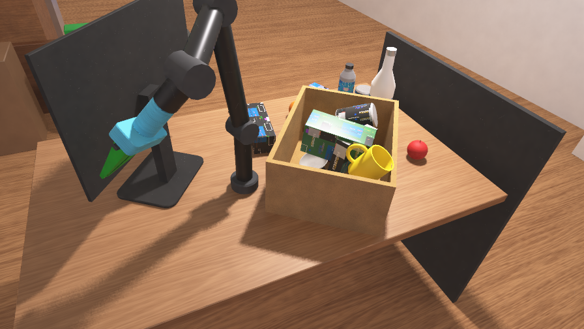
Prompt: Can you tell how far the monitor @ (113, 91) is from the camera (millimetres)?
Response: ~741mm

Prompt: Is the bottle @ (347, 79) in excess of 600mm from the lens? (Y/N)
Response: Y

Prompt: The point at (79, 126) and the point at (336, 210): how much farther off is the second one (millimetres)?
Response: ~212mm

